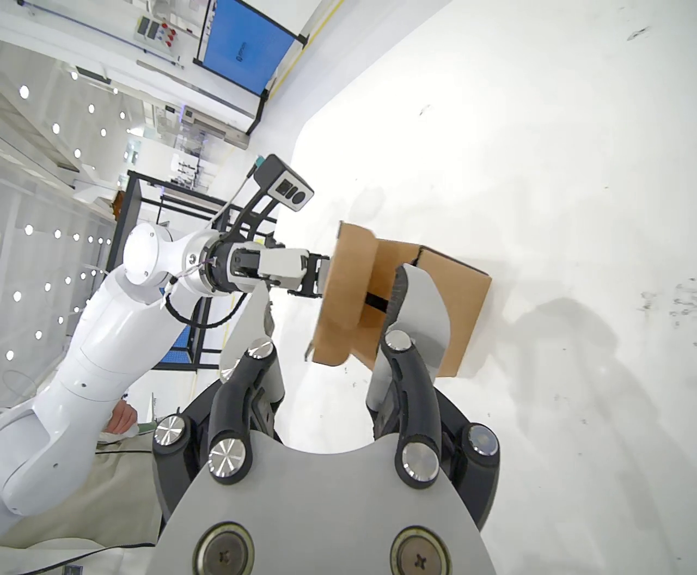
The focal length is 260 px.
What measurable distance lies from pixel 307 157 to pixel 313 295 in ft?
1.129

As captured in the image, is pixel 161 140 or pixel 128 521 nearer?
pixel 128 521

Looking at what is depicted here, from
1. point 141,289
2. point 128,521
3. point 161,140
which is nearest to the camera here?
point 141,289

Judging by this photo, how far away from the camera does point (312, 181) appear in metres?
0.477

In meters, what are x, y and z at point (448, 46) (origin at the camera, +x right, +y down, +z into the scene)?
(0.125, -0.248, 0.257)

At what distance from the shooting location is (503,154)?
19.4 centimetres

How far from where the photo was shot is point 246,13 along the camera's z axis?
84.10 inches

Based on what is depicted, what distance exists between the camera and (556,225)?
15.7cm

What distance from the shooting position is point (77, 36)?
2171 mm

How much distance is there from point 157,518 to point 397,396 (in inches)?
30.37

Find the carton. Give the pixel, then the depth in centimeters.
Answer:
(458, 317), 18.0 centimeters

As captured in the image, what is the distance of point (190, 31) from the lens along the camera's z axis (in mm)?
2665

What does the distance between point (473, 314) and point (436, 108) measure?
0.216 m

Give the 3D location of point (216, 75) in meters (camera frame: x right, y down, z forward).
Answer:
(-1.311, -2.344, 2.890)

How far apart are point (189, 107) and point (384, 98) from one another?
3.773 meters

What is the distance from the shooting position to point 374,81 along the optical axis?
0.362 m

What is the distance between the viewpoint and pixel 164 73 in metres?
2.658

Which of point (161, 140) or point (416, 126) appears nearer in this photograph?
point (416, 126)
